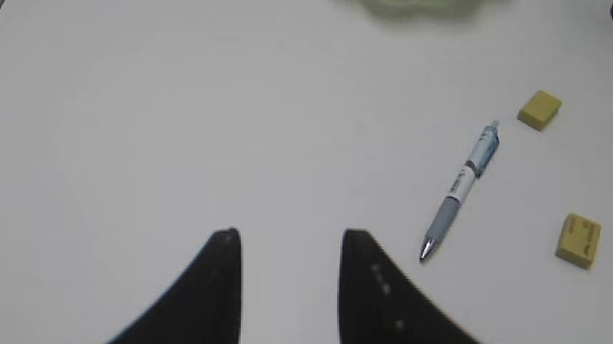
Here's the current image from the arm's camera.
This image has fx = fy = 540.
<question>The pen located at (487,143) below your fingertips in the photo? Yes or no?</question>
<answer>No</answer>
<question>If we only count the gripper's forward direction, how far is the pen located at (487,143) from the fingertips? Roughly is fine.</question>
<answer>0.30 metres</answer>
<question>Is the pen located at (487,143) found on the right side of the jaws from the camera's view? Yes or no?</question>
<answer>Yes</answer>
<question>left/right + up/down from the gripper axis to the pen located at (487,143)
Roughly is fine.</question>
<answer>0.16 metres to the right / 0.10 metres down</answer>
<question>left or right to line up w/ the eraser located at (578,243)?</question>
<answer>Right</answer>
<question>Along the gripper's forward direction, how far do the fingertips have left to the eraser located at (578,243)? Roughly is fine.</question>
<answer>0.22 metres</answer>
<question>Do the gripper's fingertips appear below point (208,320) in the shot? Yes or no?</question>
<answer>No</answer>
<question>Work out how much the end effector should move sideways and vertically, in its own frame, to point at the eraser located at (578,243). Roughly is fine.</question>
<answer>0.20 metres to the right / 0.14 metres down</answer>
